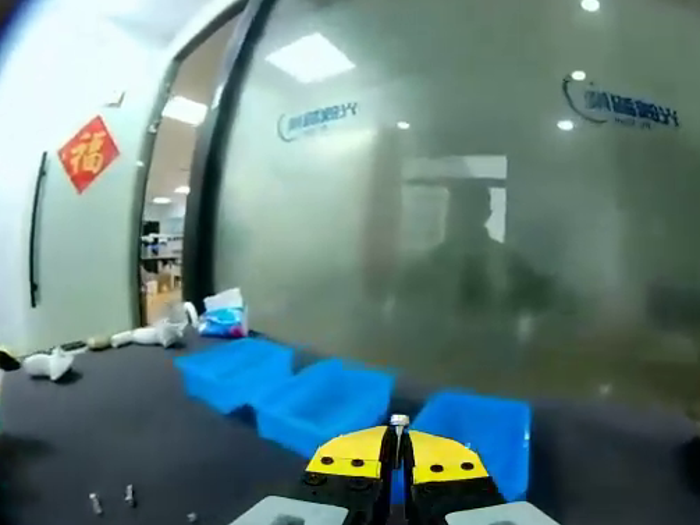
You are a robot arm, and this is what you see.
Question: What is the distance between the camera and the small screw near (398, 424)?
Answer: 108 mm

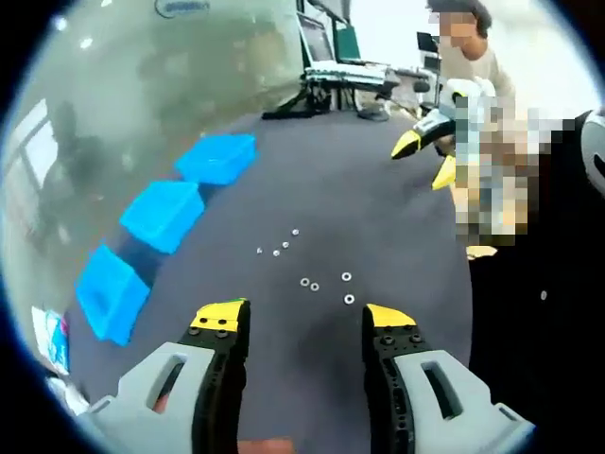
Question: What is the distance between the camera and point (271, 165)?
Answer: 397 mm

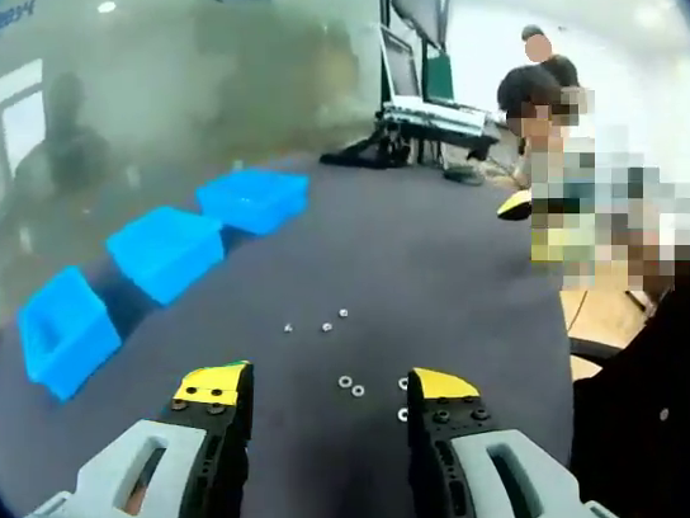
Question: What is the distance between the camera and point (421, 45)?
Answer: 1037 mm

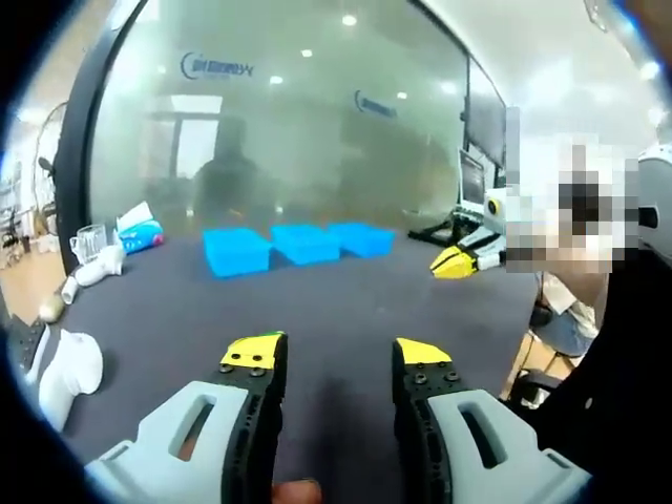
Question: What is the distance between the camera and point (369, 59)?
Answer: 698 mm

